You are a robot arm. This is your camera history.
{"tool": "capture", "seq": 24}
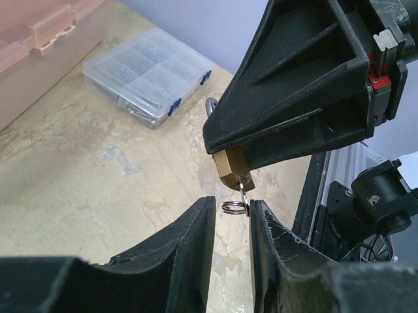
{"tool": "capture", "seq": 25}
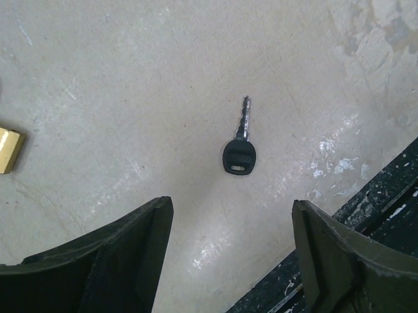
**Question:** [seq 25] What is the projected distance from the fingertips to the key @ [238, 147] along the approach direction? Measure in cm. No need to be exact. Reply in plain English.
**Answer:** 8 cm forward.

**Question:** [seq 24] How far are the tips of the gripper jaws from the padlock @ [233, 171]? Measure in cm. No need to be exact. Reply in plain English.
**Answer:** Approximately 2 cm.

